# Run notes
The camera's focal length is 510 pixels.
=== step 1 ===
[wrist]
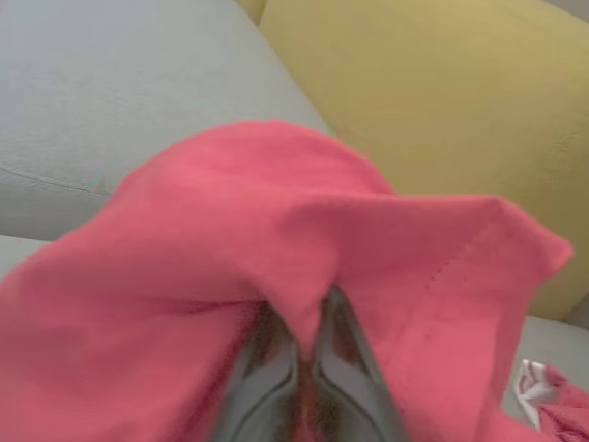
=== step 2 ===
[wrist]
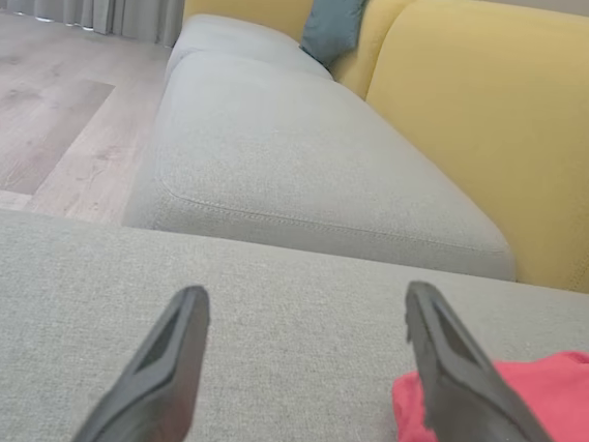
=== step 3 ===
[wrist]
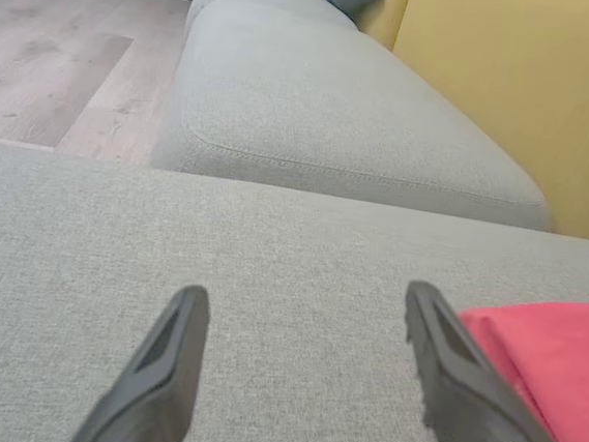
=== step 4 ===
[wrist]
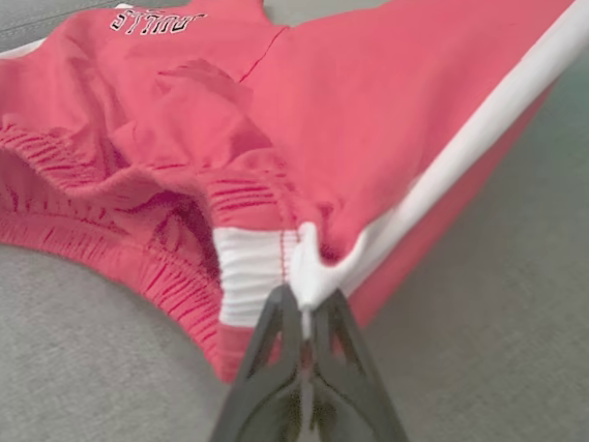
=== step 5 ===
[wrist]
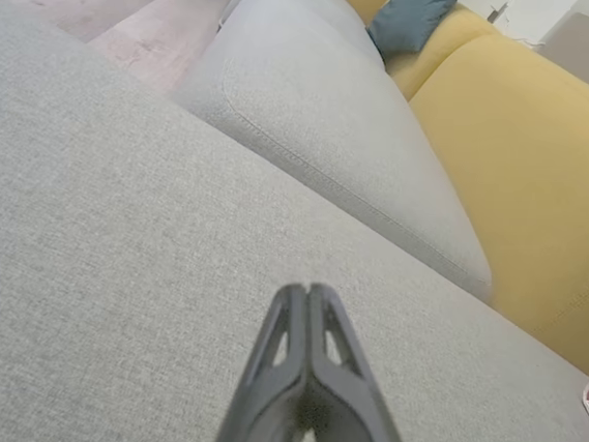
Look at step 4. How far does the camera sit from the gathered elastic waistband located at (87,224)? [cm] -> I'd say 19.9 centimeters.
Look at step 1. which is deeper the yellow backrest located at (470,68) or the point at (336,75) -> The point at (336,75).
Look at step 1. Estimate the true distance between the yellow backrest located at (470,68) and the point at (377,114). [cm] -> I get 19.7 centimeters.
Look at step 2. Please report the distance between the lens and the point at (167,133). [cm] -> 82.3 centimeters from the camera.
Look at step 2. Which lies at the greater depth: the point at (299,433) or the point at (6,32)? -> The point at (6,32) is further.
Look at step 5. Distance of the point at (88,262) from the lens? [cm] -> The depth is 24.8 centimeters.
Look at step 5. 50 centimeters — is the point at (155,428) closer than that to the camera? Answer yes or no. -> Yes
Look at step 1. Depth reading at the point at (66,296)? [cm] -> 10.8 centimeters, roughly.
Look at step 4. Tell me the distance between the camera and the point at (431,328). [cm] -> 18.2 centimeters from the camera.
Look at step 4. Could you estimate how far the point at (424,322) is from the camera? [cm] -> It's about 18.4 centimeters away.
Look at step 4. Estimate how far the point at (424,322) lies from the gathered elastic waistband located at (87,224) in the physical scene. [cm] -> They're about 13.5 centimeters apart.
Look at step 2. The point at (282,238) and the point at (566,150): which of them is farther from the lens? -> The more distant is the point at (566,150).
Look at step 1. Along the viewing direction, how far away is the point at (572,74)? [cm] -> Roughly 60.5 centimeters.
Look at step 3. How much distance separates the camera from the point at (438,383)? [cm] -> That's 8.0 centimeters.
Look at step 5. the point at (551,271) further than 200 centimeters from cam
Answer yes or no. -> No
